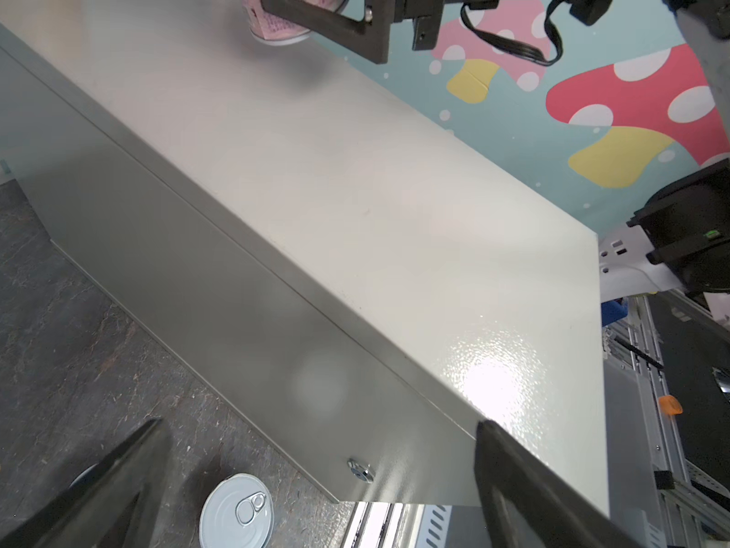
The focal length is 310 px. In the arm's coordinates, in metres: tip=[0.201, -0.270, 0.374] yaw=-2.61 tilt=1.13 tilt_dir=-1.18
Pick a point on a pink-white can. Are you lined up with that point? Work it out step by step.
Pink-white can: at (273, 29)
Where the gripper would land if lowered straight down: (237, 490)
Offset right in the image: about -0.036 m (as if seen from straight overhead; perspective puts the point's pixel right of the landing spot)
Offset up in the image: about 0.209 m
Image right, in the arm's axes = (cos(yaw), sin(yaw)) = (cos(-2.61), sin(-2.61)) = (-0.862, -0.507)
Image up, in the arm's axes = (-sin(yaw), cos(yaw)) = (0.507, -0.862)
Move = offset right * image right + offset up * image up = -0.036 * (-0.862, -0.507) + 0.209 * (0.507, -0.862) = (0.137, -0.162) m
Target = tip + move = (0.201, -0.270) + (0.137, -0.162) = (0.338, -0.432) m
Distance to move = sqrt(0.137^2 + (-0.162)^2) = 0.212 m
Lined up (within 0.02 m)? 0.212 >= 0.02, so no
